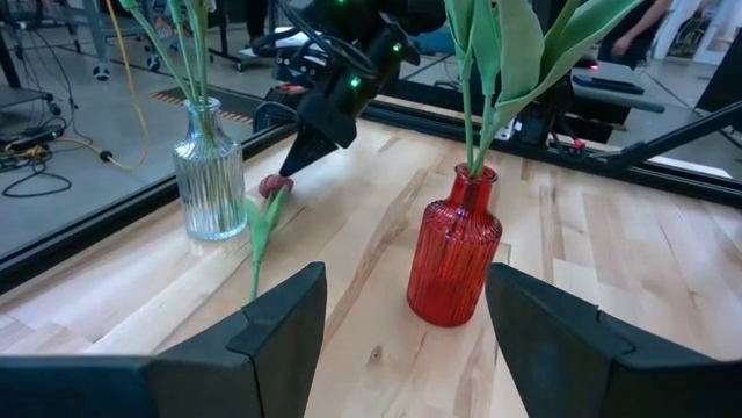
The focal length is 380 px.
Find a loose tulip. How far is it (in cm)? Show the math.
Location: (275, 185)
Edges: (259, 190), (290, 179)
Size in the image = √((290 - 259)² + (190 - 179)²) = 33 px
True size ≈ 3.9 cm
Depth = focal length × true size / size in the image = 380 × 3.9 / 33 = 44.9 cm
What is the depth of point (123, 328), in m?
0.269
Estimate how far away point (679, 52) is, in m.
4.615
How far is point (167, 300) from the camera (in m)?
0.296
